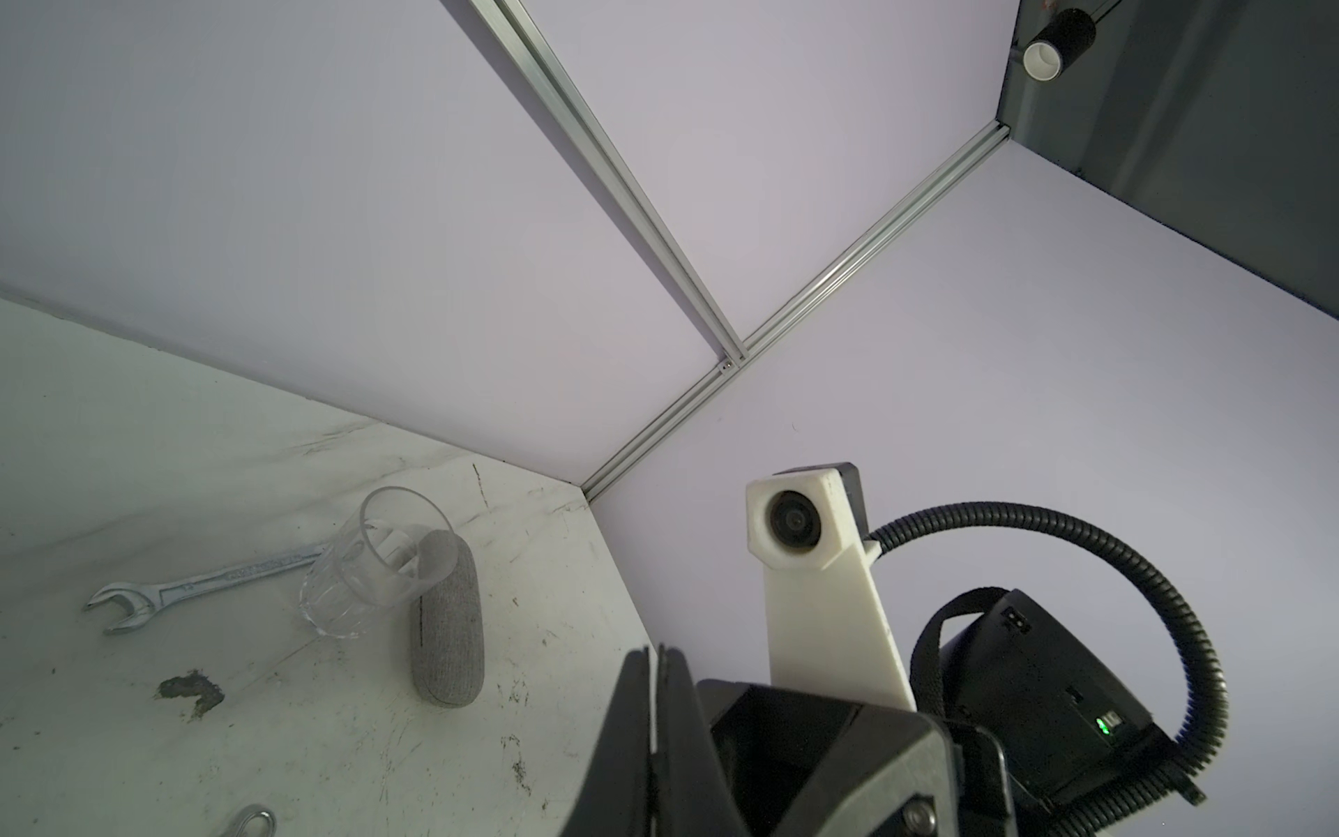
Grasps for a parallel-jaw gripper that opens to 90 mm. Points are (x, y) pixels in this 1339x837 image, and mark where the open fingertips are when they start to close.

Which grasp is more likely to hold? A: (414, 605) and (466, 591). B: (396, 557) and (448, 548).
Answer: B

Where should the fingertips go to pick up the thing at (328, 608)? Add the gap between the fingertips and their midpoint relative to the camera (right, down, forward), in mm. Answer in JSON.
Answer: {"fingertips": [[351, 509], [424, 603]], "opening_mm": 90, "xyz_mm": [-214, 107, 372]}

